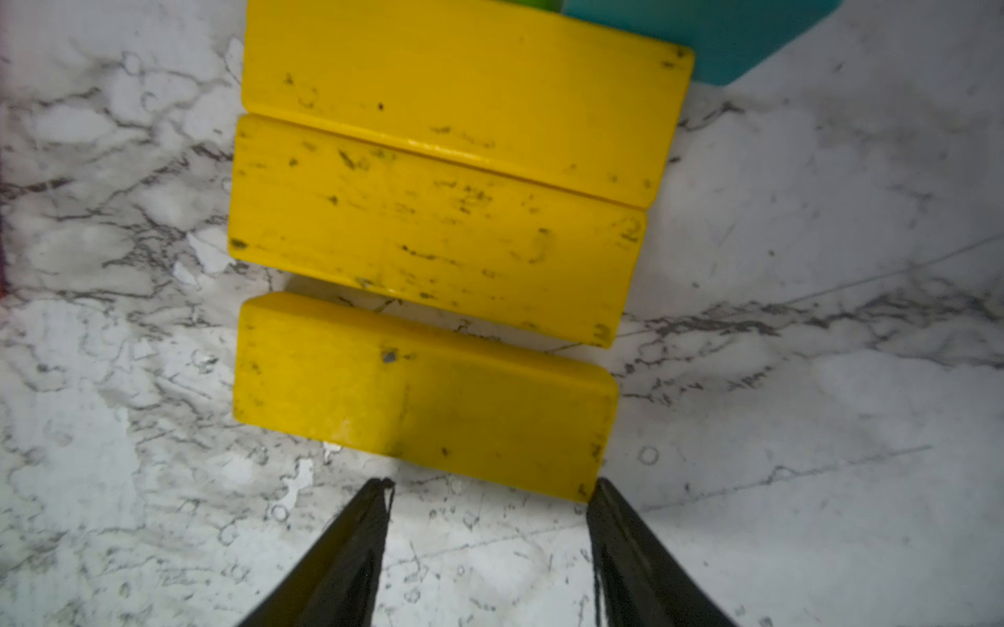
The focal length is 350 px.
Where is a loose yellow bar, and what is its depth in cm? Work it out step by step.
Position in the image: (424, 396)
Endpoints: (237, 350), (608, 439)
Size in the image = √((608 − 237)² + (439 − 350)²) = 382 px
Physical size ≈ 9.1 cm
Distance = focal length × physical size / size in the image = 350 × 9.1 / 382 = 8.3 cm
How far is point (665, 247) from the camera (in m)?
0.090
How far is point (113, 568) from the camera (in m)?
0.116
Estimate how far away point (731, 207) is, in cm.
8.7
